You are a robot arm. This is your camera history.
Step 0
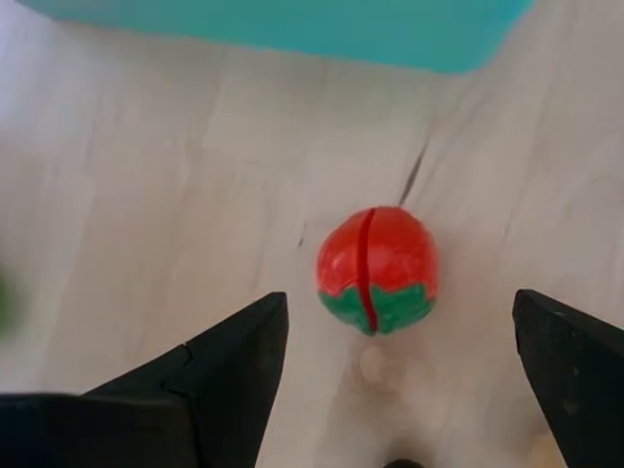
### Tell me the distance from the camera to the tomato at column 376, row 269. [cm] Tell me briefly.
It's 12.5 centimeters away.

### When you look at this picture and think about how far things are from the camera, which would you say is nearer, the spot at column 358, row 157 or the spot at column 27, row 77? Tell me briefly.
The closer one is the spot at column 358, row 157.

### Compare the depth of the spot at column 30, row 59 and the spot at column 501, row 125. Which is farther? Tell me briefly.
That's the spot at column 30, row 59.

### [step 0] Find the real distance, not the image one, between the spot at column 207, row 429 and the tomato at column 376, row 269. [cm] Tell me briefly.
Around 7.3 centimeters.

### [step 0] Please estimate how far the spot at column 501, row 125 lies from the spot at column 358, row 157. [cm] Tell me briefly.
6.0 centimeters

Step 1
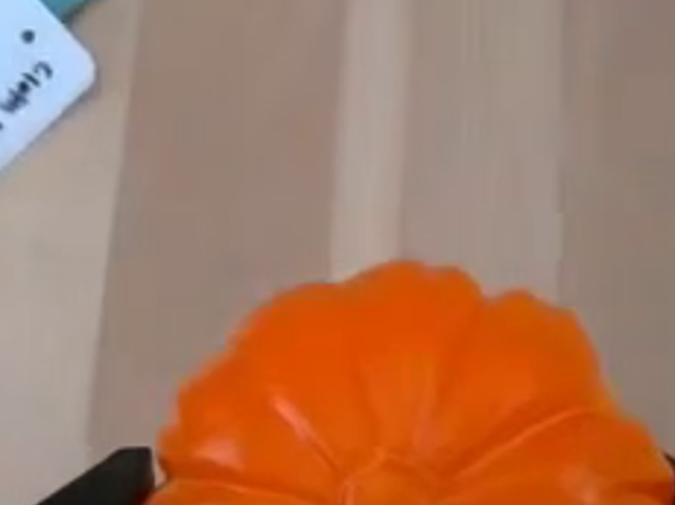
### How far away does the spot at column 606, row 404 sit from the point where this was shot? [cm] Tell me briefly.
9.0 centimeters from the camera.

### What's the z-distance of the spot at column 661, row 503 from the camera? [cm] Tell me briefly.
Its depth is about 8.7 centimeters.

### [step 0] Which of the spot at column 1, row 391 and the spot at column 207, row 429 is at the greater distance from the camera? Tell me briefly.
The spot at column 1, row 391 is further away.

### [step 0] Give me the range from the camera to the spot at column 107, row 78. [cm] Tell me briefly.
The spot at column 107, row 78 sits about 21.5 centimeters away.

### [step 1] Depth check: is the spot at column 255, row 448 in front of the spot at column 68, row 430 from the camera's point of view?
Yes.

